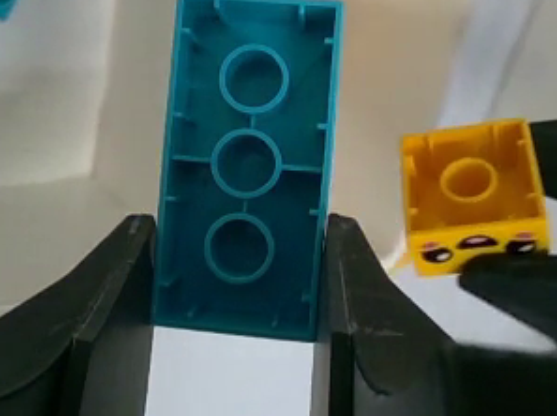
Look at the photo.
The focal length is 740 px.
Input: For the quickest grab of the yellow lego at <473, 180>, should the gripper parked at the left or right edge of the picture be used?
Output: right
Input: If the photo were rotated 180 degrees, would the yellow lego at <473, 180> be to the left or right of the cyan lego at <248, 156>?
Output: left
